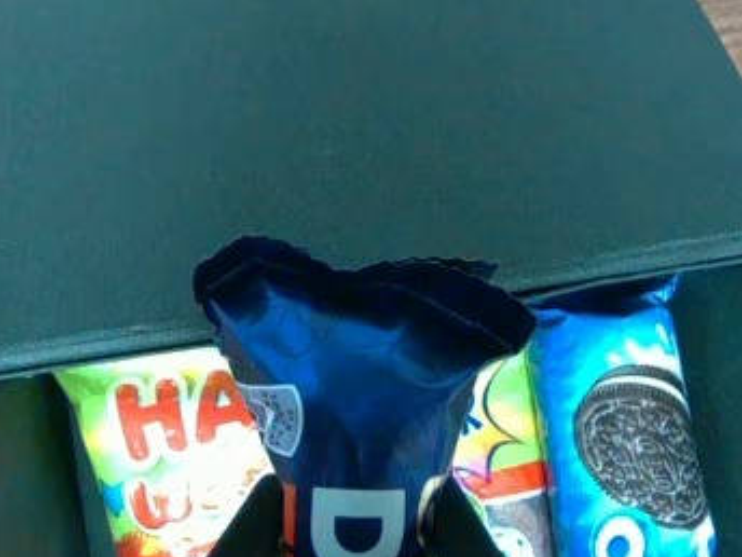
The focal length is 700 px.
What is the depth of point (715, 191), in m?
0.160
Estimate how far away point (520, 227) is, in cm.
15.6
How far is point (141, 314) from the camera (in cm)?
14.6
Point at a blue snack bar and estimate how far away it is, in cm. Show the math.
Position in the image: (630, 506)
Endpoints: (553, 485), (697, 466)
Apparent size = √((697 − 553)² + (485 − 466)²) = 145 px
True size ≈ 3.8 cm
Depth = focal length × true size ÷ apparent size = 700 × 3.8 ÷ 145 = 18.3 cm
